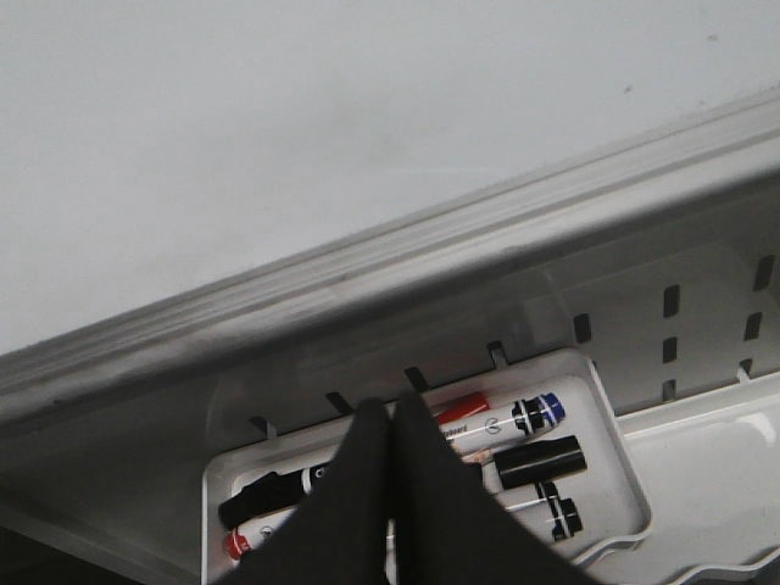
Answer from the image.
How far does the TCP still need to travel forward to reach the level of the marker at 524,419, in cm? Close to 13.7 cm.
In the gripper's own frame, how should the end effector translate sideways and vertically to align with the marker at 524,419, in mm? It's 62 mm to the right and 87 mm down in the gripper's frame.
